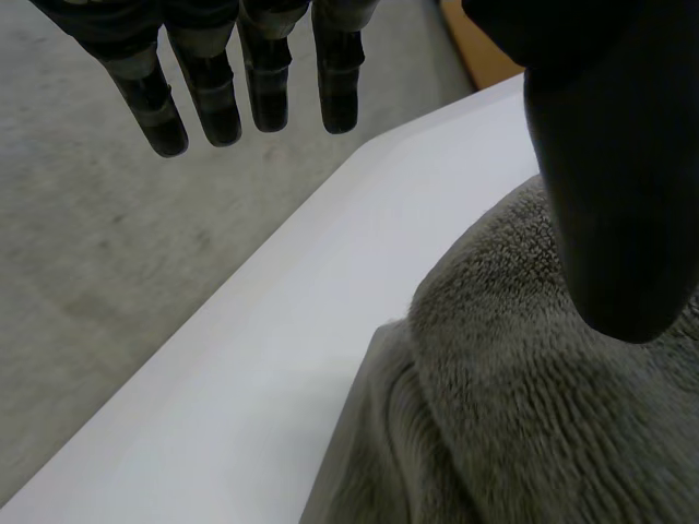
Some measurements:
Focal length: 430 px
Which is at less depth: pixel (182, 312) or pixel (392, 117)?
pixel (182, 312)
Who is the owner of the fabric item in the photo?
The photo cannot show that.
how far away is pixel (90, 405) from the camera in this shot
Answer in mm.
approx. 530mm
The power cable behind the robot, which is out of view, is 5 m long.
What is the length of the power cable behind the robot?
It is 5 m.
the depth at pixel (82, 205) in mm?
approx. 549mm
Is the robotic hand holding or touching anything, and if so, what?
The four fingertips at the top are touching nothing, but it is unclear whether the thumb is touching the soft fabric beneath it.
Let me know the depth of the grey floor at (89, 274). Answer in mm.
approx. 547mm
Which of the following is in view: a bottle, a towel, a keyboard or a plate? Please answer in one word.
Towel
